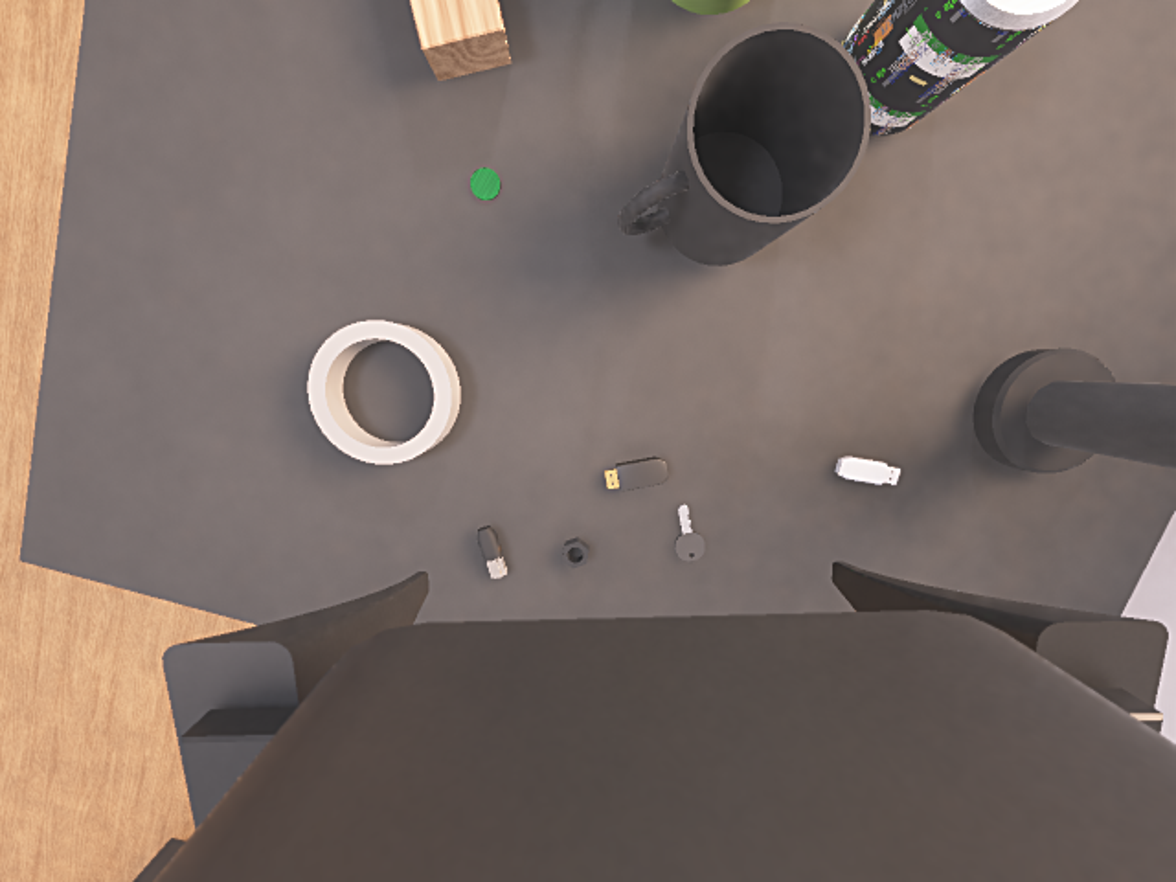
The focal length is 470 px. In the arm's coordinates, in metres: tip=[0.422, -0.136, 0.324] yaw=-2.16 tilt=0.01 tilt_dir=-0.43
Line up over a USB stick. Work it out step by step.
USB stick: at (866, 471)
Where the gripper would land: (602, 438)
Gap right in the image ≈ 0.196 m
Gap up in the image ≈ -0.027 m
Image right, in the arm's axes = (cos(yaw), sin(yaw)) = (cos(-2.16), sin(-2.16)) = (-0.556, -0.831)
Image up, in the arm's axes = (-sin(yaw), cos(yaw)) = (0.831, -0.556)
Move = gap right · image right + gap up · image up = 0.196 · (-0.556, -0.831) + (-0.027) · (0.831, -0.556) = (-0.131, -0.148) m
Goal = tip + move = (0.422, -0.136) + (-0.131, -0.148) = (0.291, -0.284) m
Length of the move = √((-0.131)² + (-0.148)²) = 0.198 m
Lined up before moving (within 0.02 m)? 0.198 ≥ 0.02, so no
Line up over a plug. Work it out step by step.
Plug: at (636, 474)
Where the gripper would land: (602, 438)
Gap right in the image ≈ 0.024 m
Gap up in the image ≈ -0.027 m
Image right, in the arm's axes = (cos(yaw), sin(yaw)) = (cos(-2.16), sin(-2.16)) = (-0.556, -0.831)
Image up, in the arm's axes = (-sin(yaw), cos(yaw)) = (0.831, -0.556)
Move = gap right · image right + gap up · image up = 0.024 · (-0.556, -0.831) + (-0.027) · (0.831, -0.556) = (-0.036, -0.005) m
Goal = tip + move = (0.422, -0.136) + (-0.036, -0.005) = (0.386, -0.141) m
Length of the move = √((-0.036)² + (-0.005)²) = 0.036 m
Lined up before moving (within 0.02 m)? 0.036 ≥ 0.02, so no
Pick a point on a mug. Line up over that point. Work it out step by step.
Mug: at (757, 146)
Where the gripper would land: (602, 438)
Gap right in the image ≈ 0.109 m
Gap up in the image ≈ 0.200 m
Image right, in the arm's axes = (cos(yaw), sin(yaw)) = (cos(-2.16), sin(-2.16)) = (-0.556, -0.831)
Image up, in the arm's axes = (-sin(yaw), cos(yaw)) = (0.831, -0.556)
Move = gap right · image right + gap up · image up = 0.109 · (-0.556, -0.831) + 0.200 · (0.831, -0.556) = (0.106, -0.202) m
Goal = tip + move = (0.422, -0.136) + (0.106, -0.202) = (0.528, -0.338) m
Length of the move = √(0.106² + (-0.202)²) = 0.228 m
Lined up before moving (within 0.02 m)? 0.228 ≥ 0.02, so no
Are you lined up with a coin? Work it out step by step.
Coin: at (486, 184)
Where the gripper would land: (602, 438)
Gap right in the image ≈ -0.079 m
Gap up in the image ≈ 0.181 m
Image right, in the arm's axes = (cos(yaw), sin(yaw)) = (cos(-2.16), sin(-2.16)) = (-0.556, -0.831)
Image up, in the arm's axes = (-sin(yaw), cos(yaw)) = (0.831, -0.556)
Move = gap right · image right + gap up · image up = -0.079 · (-0.556, -0.831) + 0.181 · (0.831, -0.556) = (0.194, -0.035) m
Goal = tip + move = (0.422, -0.136) + (0.194, -0.035) = (0.616, -0.171) m
Length of the move = √(0.194² + (-0.035)²) = 0.197 m
Lined up (within 0.02 m)? 0.197 ≥ 0.02, so no
